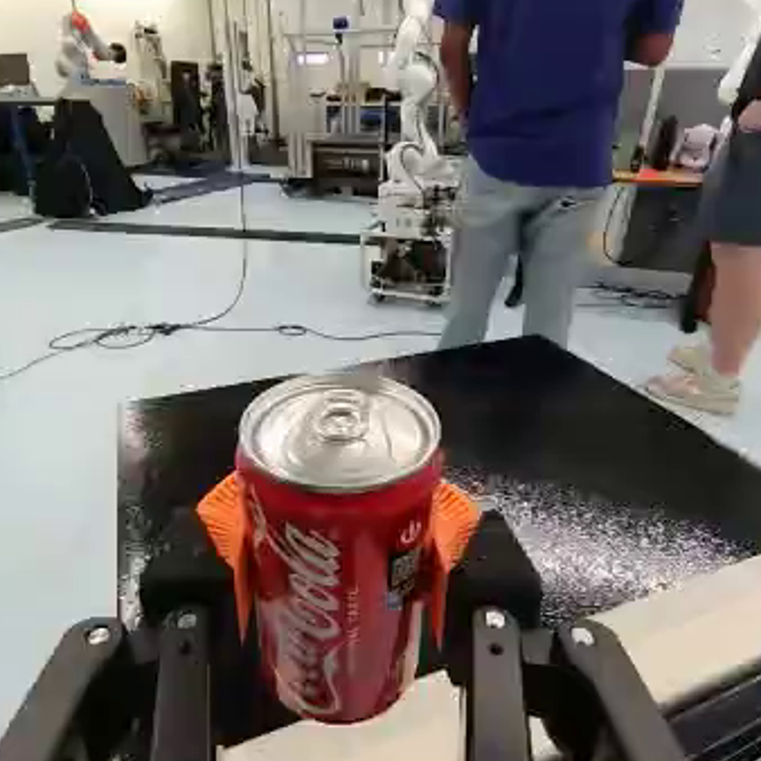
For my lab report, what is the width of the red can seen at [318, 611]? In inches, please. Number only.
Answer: 1.9
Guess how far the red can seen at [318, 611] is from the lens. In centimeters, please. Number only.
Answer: 15.2
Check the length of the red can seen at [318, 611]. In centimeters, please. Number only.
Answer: 11.3
